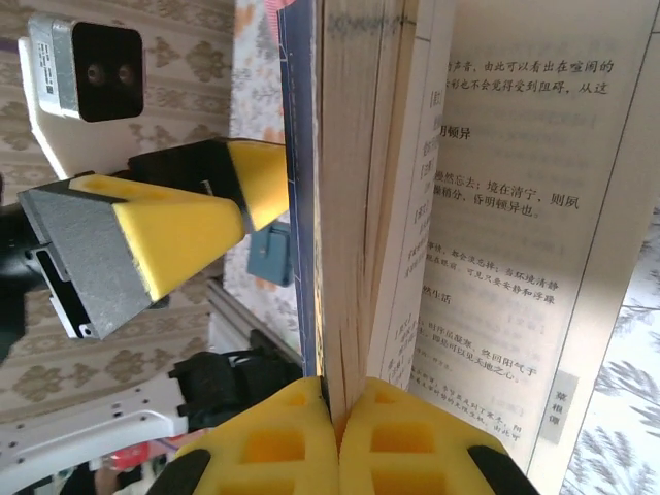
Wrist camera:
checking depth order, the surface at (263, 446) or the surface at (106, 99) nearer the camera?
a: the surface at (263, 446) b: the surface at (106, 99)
a
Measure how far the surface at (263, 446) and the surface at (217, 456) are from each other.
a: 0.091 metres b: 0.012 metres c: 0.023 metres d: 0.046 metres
b
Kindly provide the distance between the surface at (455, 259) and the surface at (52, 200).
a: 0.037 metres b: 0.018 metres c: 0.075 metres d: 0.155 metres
d
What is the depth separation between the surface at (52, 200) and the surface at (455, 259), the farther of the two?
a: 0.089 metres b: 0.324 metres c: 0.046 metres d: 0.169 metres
c
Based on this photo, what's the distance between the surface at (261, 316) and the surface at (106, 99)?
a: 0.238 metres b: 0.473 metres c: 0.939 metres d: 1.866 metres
b
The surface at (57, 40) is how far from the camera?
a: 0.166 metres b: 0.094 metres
a
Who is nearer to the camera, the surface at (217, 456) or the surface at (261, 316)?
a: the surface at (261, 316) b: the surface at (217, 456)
b
